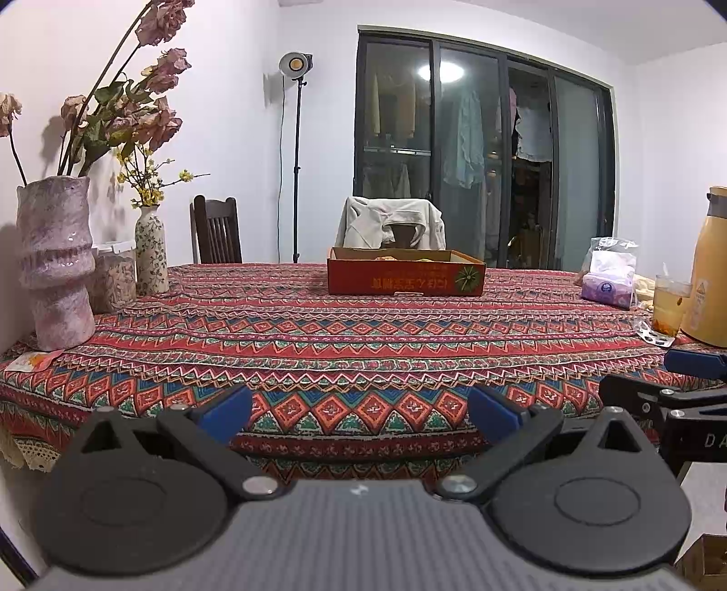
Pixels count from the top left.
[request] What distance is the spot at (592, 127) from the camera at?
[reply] 2.16 meters.
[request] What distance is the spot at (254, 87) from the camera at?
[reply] 1.54 meters.
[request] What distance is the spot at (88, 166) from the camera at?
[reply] 0.34 meters.
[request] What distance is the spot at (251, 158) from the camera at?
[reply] 1.60 meters.
